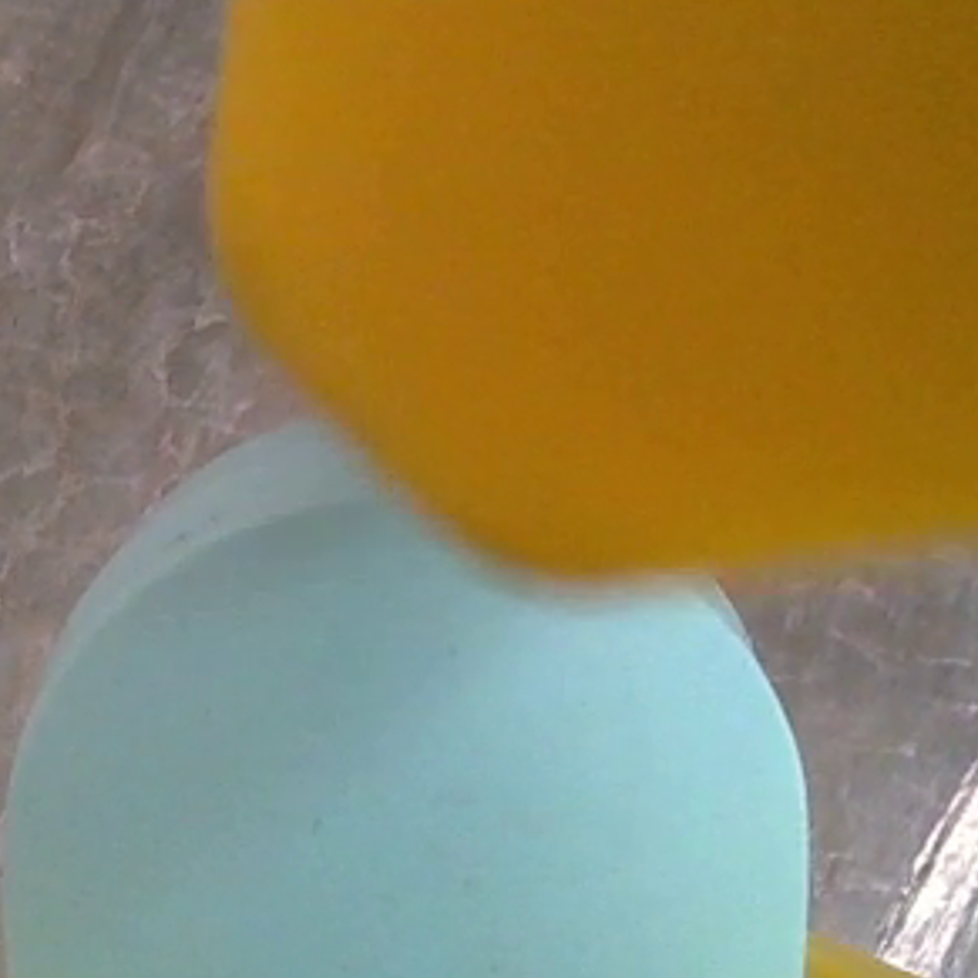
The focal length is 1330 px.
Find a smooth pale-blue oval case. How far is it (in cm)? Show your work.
Pixel: (404, 848)
Opposite edges: (8, 873), (804, 873)
Size in the image = 804 - 8 = 796 px
Actual size: about 4.0 cm
Distance = focal length * actual size / size in the image = 1330 * 4.0 / 796 = 6.7 cm
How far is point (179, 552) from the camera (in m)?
0.063
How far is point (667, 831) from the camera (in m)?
0.066
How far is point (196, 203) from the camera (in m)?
0.302
